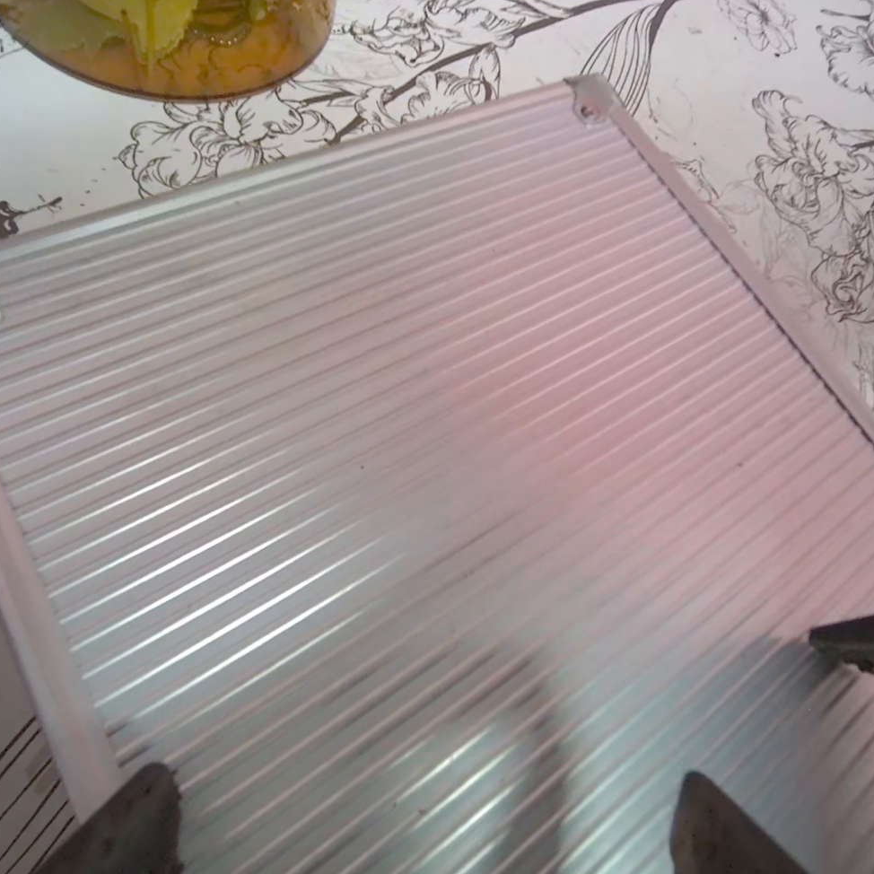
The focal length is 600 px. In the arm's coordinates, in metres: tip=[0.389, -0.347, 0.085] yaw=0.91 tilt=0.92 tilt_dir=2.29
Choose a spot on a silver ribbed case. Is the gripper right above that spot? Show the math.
Silver ribbed case: pixel (426, 492)
Going straight down, the gripper lands at: (411, 798)
Error right in the image ≈ 0.002 m
Error up in the image ≈ 0.055 m
Image right, in the arm's axes = (cos(yaw), sin(yaw)) = (cos(0.91), sin(0.91)) = (0.614, 0.790)
Image up, in the arm's axes = (-sin(yaw), cos(yaw)) = (-0.790, 0.614)
Move = error right × image right + error up × image up = 0.002 × (0.614, 0.790) + 0.055 × (-0.790, 0.614) = (-0.042, 0.035) m
New position = tip + move = (0.389, -0.347) + (-0.042, 0.035) = (0.347, -0.312) m
Length of the move = √((-0.042)² + 0.035²) = 0.055 m
Lined up (within 0.02 m)? 0.055 ≥ 0.02, so no
